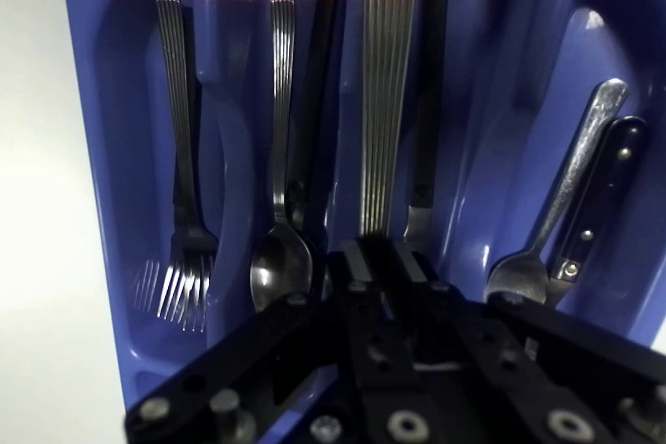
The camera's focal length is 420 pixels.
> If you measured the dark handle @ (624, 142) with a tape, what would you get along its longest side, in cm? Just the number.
8.4
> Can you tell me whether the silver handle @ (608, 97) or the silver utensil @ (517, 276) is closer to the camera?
silver handle
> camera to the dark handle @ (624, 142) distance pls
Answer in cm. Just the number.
19.6
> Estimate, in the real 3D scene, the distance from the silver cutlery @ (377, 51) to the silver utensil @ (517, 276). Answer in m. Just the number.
0.157
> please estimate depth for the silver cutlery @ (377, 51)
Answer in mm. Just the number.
143
